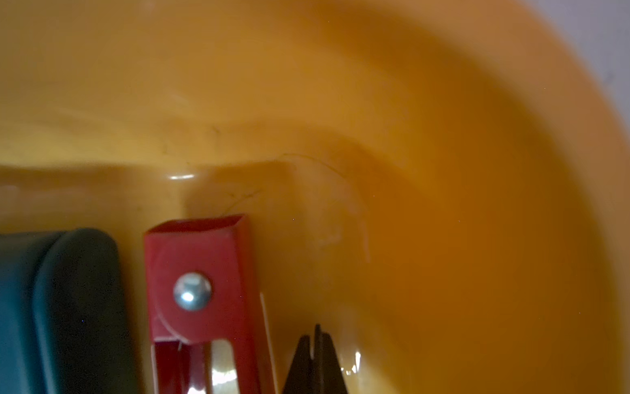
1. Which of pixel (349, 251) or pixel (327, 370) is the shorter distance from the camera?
pixel (327, 370)
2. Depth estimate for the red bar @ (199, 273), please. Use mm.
77 mm
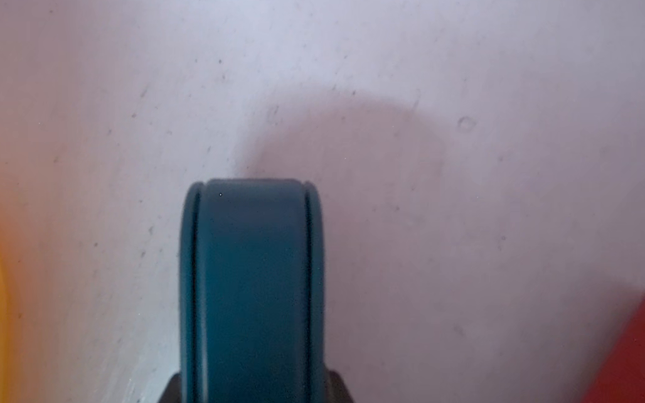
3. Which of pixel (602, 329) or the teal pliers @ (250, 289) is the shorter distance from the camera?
the teal pliers @ (250, 289)
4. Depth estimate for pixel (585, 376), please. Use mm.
108 mm
